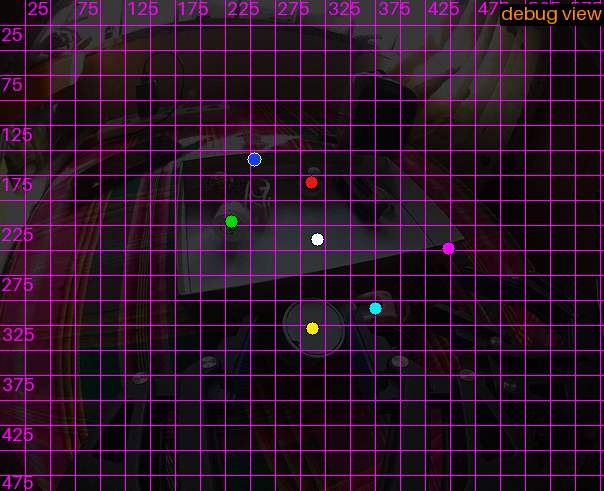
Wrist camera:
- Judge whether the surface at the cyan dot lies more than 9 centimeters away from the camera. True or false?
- True.
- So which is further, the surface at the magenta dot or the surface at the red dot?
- The surface at the red dot.
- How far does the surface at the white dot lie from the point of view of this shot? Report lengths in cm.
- About 20.0 centimeters.
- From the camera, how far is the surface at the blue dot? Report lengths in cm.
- About 21.8 centimeters.
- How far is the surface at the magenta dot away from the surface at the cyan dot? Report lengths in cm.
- About 10.9 centimeters.
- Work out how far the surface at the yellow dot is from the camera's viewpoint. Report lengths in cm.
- About 11.4 centimeters.
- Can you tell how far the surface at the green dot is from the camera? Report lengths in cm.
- About 16.4 centimeters.
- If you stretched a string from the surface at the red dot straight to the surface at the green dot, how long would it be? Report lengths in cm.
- About 9.6 centimeters.
